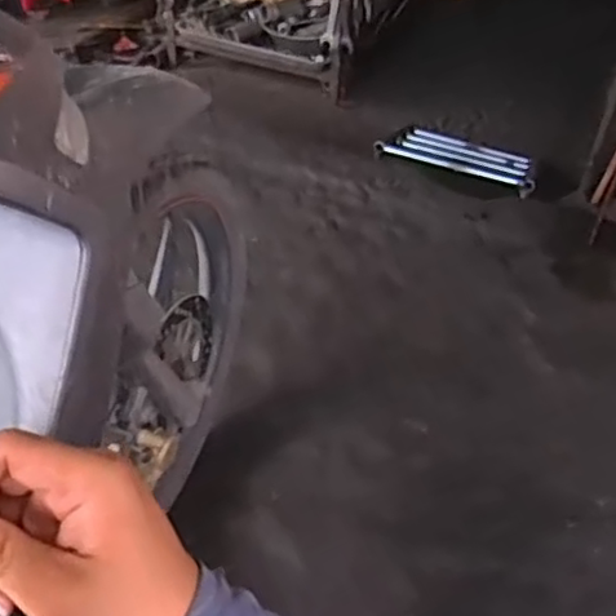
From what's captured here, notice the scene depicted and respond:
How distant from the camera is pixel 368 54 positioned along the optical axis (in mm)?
2241

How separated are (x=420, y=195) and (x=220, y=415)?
2.617 feet

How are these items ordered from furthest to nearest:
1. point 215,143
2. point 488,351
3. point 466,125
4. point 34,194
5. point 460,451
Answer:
point 466,125, point 215,143, point 488,351, point 460,451, point 34,194

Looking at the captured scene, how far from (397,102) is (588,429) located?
1.353 m

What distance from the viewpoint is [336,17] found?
6.855ft

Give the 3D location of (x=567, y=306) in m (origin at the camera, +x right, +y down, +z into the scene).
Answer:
(0.492, -0.003, 1.407)

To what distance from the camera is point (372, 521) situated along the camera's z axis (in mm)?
1133

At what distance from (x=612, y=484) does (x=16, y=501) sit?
1.026 meters

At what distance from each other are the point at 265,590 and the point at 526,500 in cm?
42.1

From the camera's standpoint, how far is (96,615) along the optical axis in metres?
0.333

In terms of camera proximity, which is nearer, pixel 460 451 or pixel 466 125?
pixel 460 451

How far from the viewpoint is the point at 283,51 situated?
2248 mm

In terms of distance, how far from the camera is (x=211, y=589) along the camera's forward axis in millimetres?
367

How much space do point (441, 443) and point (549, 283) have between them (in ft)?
1.422

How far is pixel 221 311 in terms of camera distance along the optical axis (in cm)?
114.0

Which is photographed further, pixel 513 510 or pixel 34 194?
pixel 513 510

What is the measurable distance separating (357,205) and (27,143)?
1374mm

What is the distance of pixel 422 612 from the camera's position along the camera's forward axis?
3.430ft

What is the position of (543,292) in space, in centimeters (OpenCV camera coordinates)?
(45.5, -3.1, 144.2)

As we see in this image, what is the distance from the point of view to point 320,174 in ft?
5.546

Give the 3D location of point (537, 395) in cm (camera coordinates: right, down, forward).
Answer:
(39.6, 15.0, 128.9)

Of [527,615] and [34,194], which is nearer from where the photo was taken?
[34,194]

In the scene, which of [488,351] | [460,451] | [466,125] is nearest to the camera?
[460,451]
